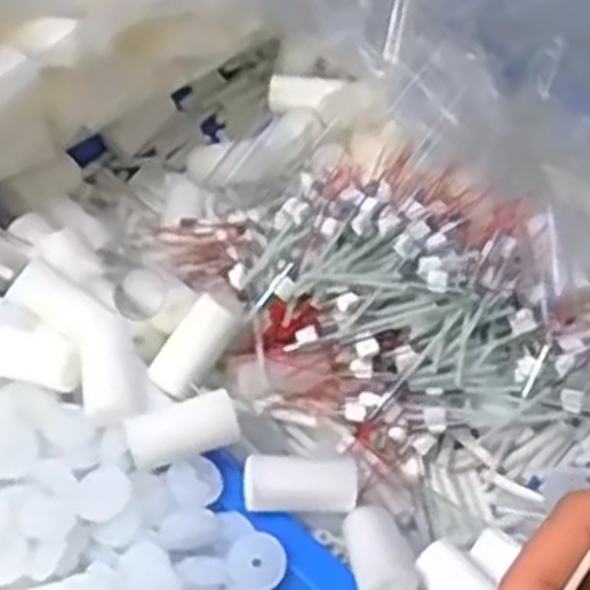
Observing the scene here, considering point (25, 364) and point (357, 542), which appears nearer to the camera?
point (357, 542)

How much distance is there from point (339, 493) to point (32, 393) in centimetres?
12.4

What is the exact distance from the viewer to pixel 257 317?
435 mm

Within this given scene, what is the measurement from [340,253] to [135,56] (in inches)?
5.54

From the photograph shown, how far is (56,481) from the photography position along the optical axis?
393mm

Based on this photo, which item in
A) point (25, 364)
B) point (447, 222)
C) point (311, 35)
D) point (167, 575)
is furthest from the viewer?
point (311, 35)

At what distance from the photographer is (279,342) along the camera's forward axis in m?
0.43

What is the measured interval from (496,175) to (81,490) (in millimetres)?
254

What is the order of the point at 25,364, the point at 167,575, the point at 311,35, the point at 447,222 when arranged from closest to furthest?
the point at 167,575 < the point at 25,364 < the point at 447,222 < the point at 311,35

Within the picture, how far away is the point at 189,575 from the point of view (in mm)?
382

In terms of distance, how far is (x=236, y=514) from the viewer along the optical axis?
0.39 metres

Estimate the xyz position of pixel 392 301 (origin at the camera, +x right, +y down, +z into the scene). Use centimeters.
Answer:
(4.0, 0.3, 44.1)

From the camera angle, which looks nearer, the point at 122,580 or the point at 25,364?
the point at 122,580

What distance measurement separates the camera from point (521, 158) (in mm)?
506

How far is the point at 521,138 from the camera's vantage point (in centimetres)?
49.8

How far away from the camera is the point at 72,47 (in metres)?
0.46

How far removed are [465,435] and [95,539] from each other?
0.511ft

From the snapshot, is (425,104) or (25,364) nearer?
(25,364)

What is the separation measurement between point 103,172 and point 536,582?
1.204 ft

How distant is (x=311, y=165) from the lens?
536 mm

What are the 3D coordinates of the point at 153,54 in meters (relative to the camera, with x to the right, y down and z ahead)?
(-0.066, -0.113, 0.513)

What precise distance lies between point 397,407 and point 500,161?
15.0 cm

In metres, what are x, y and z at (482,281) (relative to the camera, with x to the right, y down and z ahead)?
(0.080, -0.006, 0.455)
